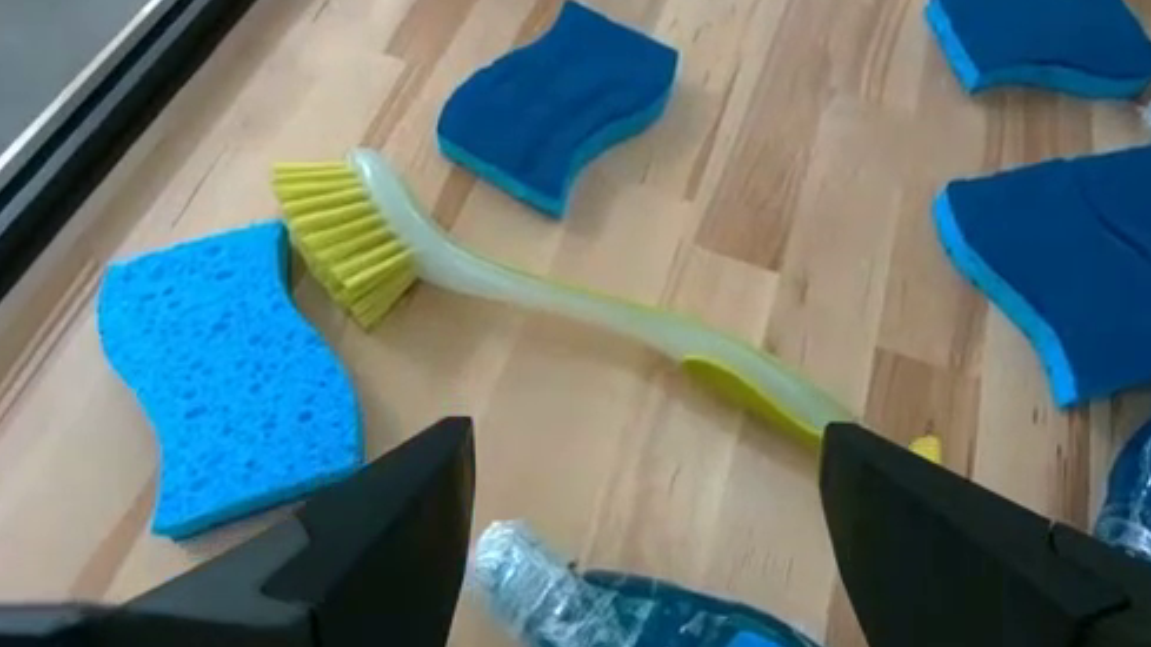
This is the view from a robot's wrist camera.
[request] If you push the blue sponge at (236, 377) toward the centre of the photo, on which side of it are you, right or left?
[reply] left
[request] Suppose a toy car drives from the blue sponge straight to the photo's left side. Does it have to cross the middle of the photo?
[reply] no
